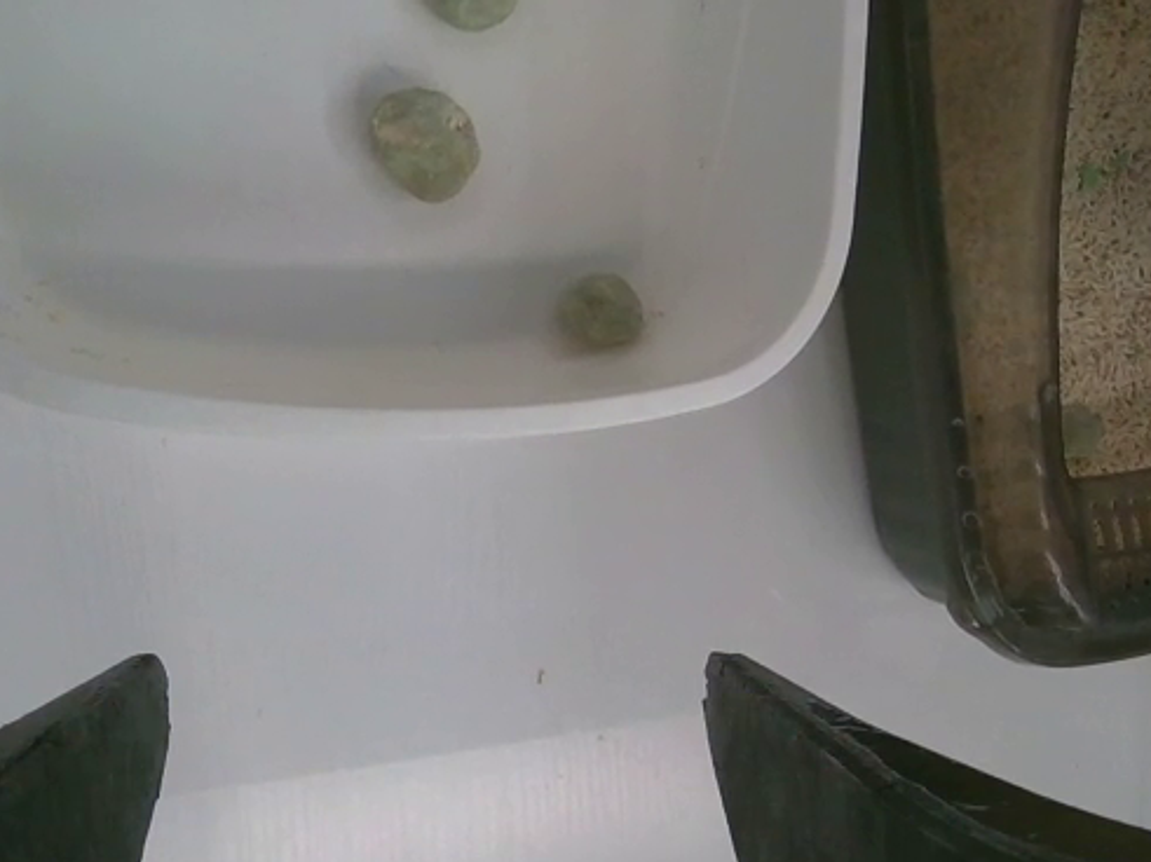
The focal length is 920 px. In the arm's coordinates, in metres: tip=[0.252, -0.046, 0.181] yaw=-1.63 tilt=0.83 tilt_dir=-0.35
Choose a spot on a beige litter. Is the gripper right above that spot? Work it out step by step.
Beige litter: at (1126, 193)
Spot straight below the gripper: (288, 578)
Offset right in the image: about 0.364 m
Offset up in the image: about 0.157 m
Image right, in the arm's axes = (cos(yaw), sin(yaw)) = (cos(-1.63), sin(-1.63)) = (-0.059, -0.998)
Image up, in the arm's axes = (-sin(yaw), cos(yaw)) = (0.998, -0.059)
Move = offset right * image right + offset up * image up = 0.364 * (-0.059, -0.998) + 0.157 * (0.998, -0.059) = (0.135, -0.373) m
Target = tip + move = (0.252, -0.046) + (0.135, -0.373) = (0.387, -0.419) m
Length of the move = sqrt(0.135^2 + (-0.373)^2) = 0.397 m
Lined up (within 0.02 m)? 0.397 >= 0.02, so no
